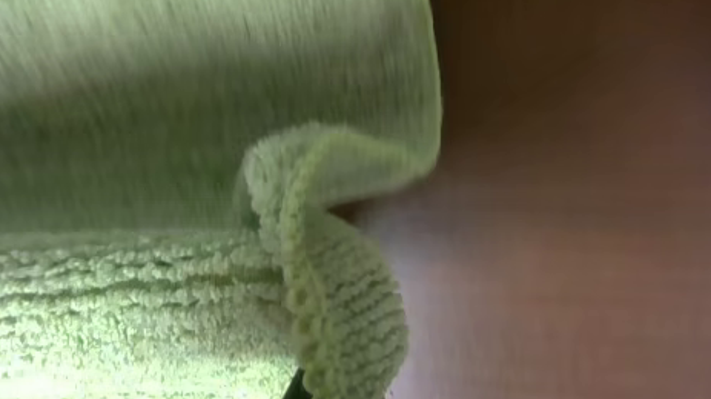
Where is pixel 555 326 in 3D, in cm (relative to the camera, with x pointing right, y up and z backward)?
(5.3, -3.4, -13.6)

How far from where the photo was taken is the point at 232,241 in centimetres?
11.5

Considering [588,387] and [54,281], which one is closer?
[54,281]

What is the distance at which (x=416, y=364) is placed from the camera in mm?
144

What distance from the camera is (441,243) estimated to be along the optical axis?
0.132m

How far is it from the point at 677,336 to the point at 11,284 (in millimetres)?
172

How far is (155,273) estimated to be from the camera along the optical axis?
115 mm

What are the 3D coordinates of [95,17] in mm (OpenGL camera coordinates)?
(-63, 44, -117)

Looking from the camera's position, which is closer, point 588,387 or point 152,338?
point 152,338

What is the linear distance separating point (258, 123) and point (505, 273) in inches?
2.93

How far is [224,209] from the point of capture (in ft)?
0.413

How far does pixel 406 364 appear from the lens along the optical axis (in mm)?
145

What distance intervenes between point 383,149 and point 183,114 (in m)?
0.051

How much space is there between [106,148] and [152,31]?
0.109ft

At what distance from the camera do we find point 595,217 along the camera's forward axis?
0.125 meters

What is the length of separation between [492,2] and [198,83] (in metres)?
0.071

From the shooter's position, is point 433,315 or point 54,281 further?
point 433,315

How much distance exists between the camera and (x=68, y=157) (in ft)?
0.424

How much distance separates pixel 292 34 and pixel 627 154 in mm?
83

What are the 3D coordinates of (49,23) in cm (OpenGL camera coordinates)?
(-7.5, 4.3, -11.9)

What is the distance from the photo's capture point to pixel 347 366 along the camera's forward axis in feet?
0.269
